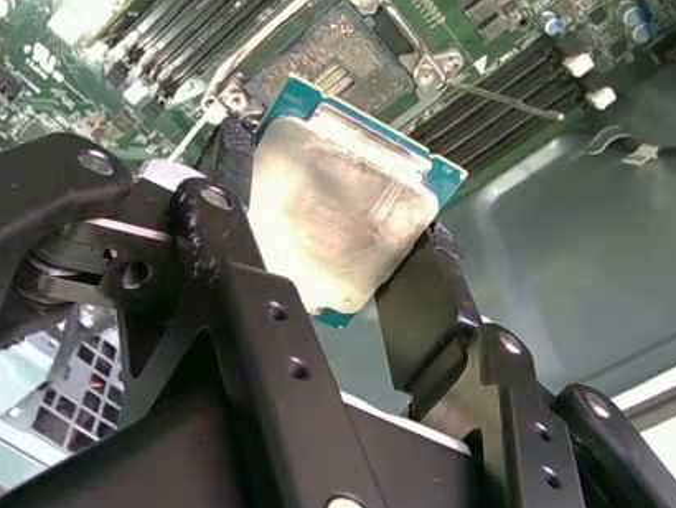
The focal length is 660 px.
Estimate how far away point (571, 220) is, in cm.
27.3
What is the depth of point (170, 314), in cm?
10.9
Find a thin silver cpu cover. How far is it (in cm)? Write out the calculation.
Pixel: (348, 192)
Edge pixels: (254, 159), (407, 254)
Span in pixels = sqrt((407 - 254)**2 + (254 - 159)**2) = 180 px
Real span ~ 4.1 cm
Distance = focal length * real span / span in pixels = 660 * 4.1 / 180 = 15.0 cm
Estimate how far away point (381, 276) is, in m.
0.152
